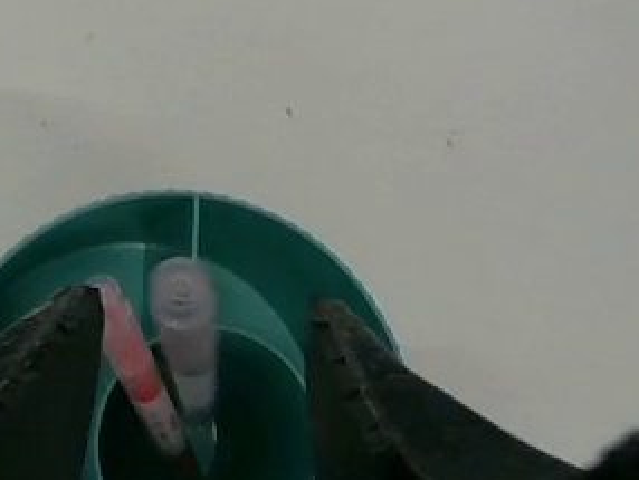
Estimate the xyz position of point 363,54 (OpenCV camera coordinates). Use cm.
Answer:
(2.0, -8.8, 41.5)

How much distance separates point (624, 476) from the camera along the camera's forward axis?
3.6cm

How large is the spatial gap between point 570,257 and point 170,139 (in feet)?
0.66

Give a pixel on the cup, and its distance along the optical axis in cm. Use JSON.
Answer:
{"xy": [191, 206], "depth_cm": 26.6}

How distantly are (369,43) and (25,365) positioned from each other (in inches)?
13.32

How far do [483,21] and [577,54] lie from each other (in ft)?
0.18

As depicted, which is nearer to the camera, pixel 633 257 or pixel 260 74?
pixel 260 74

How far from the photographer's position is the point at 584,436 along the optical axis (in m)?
0.42

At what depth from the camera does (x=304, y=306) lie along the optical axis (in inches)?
11.92

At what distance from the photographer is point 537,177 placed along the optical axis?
43.9 centimetres

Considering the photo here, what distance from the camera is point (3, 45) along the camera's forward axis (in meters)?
0.35

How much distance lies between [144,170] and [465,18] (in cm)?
18.6

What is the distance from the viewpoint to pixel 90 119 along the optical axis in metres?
0.36

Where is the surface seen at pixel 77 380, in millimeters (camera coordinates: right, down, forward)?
(-34, 20, 122)

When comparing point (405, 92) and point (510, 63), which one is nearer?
point (405, 92)

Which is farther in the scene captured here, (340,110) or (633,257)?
(633,257)

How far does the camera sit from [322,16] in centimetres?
41.1

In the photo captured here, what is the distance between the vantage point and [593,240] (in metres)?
0.44
